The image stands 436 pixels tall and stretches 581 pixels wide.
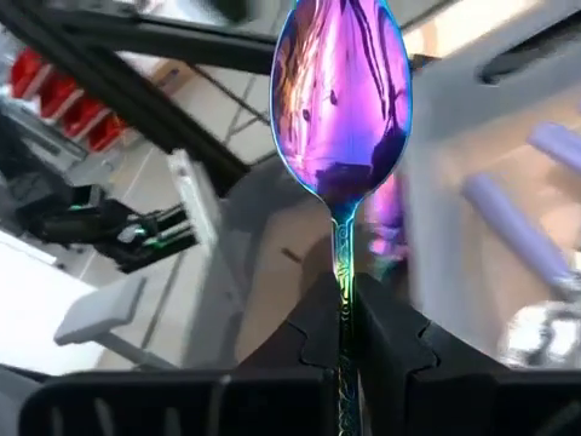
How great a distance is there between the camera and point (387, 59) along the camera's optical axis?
10.7cm

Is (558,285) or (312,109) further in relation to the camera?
(558,285)

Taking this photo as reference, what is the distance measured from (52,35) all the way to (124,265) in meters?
0.324

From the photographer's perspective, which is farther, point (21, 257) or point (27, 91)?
point (27, 91)

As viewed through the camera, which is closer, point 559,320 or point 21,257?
point 559,320

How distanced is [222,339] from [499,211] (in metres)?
0.237

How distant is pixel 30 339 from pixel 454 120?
230.6 centimetres

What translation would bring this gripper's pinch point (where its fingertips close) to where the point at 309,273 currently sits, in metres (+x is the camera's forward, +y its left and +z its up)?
(0.197, 0.002, -0.024)

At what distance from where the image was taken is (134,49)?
27.5 cm

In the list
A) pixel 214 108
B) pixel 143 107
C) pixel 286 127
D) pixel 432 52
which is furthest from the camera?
pixel 214 108

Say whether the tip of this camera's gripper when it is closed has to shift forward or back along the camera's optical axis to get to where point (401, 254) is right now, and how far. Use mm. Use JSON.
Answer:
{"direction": "forward", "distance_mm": 128}

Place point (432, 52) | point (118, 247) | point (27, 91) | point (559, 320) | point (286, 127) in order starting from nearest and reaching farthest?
point (286, 127)
point (559, 320)
point (432, 52)
point (118, 247)
point (27, 91)

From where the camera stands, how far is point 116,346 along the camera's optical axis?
0.805 meters

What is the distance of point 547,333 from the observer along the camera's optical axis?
168 millimetres

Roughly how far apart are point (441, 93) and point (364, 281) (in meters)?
0.165

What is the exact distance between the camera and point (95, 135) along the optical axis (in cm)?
345.8

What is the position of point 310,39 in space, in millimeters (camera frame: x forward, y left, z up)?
(107, -6, 49)

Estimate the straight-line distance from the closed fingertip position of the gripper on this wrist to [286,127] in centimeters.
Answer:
4.9

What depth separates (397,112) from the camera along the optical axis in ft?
0.361

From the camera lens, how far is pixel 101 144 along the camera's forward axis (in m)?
3.520

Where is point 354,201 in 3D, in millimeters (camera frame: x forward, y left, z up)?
(113, -19, 5)

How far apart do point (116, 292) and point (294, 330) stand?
696mm

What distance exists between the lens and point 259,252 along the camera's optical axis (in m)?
0.371

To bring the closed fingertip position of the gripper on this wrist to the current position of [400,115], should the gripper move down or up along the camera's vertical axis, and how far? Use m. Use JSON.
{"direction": "up", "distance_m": 0.048}

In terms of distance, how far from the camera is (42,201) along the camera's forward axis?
1.565ft

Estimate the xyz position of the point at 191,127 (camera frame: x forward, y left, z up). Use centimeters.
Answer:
(33.0, 8.1, 7.5)
